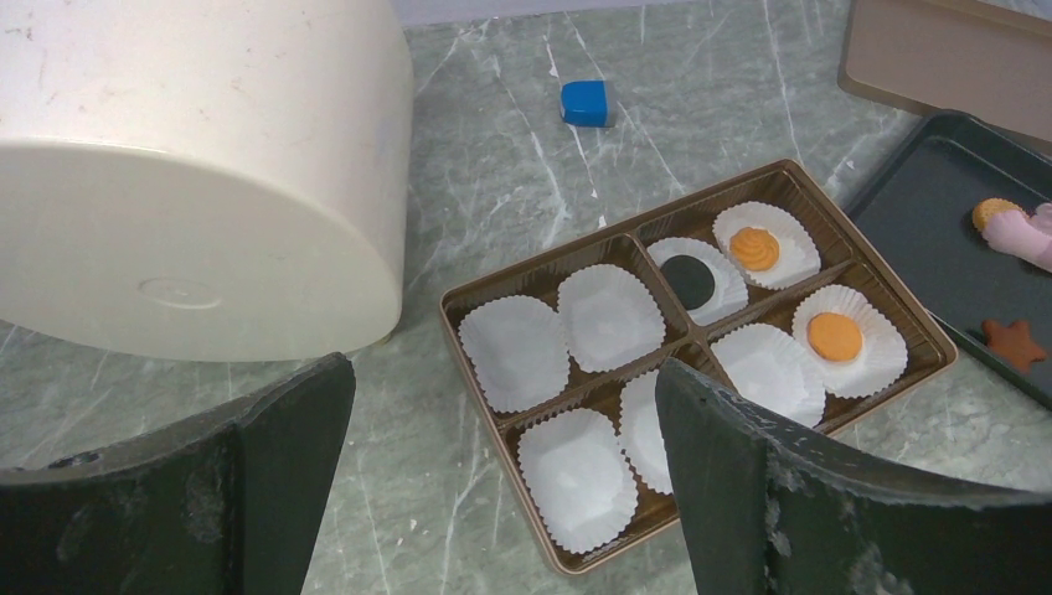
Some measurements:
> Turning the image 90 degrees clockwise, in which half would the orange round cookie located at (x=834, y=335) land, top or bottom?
bottom
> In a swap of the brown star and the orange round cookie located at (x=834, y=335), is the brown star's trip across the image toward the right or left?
left
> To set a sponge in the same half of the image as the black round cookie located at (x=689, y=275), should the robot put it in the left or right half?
right
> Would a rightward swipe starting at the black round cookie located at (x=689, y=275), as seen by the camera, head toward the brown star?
yes
